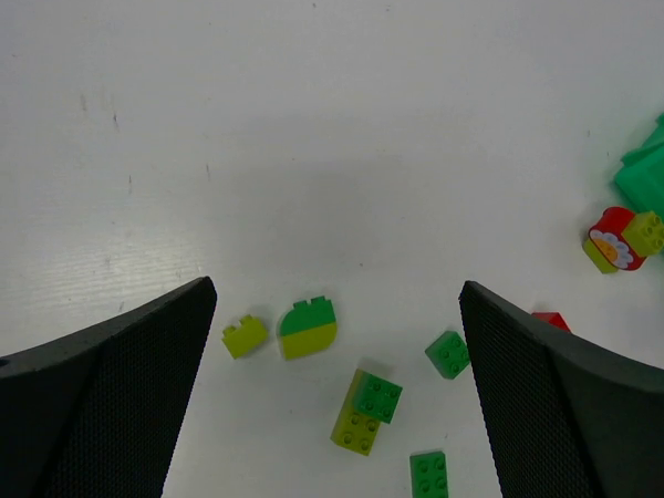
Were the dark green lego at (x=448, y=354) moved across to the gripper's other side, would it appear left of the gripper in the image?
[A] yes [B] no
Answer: A
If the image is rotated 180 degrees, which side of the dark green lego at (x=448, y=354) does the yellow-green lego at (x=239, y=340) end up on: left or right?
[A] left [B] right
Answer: B
